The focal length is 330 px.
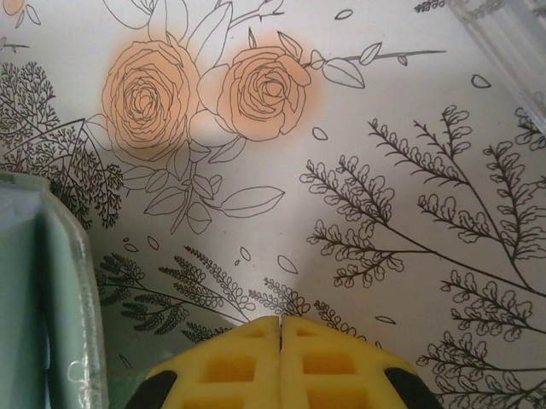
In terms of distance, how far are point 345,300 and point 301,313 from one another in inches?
0.52

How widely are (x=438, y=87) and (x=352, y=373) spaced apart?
0.066 m

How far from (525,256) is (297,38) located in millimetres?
75

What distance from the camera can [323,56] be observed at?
85 millimetres

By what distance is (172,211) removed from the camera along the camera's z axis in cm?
10.7

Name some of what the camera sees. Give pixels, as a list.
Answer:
- clear plastic tray (512,38)

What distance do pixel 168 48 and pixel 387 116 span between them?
7.0 cm

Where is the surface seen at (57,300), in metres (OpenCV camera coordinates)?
(-0.061, 0.027, 0.092)

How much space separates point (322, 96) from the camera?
8.6 cm

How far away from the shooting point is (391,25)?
0.079 metres

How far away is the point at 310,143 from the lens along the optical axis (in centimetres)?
8.9

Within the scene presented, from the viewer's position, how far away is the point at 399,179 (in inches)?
3.18

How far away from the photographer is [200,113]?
3.96 inches

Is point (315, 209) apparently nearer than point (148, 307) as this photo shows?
Yes

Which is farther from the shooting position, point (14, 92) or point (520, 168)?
point (14, 92)

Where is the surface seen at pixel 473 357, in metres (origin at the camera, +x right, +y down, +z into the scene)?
(0.047, 0.036, 0.078)

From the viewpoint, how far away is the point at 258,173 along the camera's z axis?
95mm
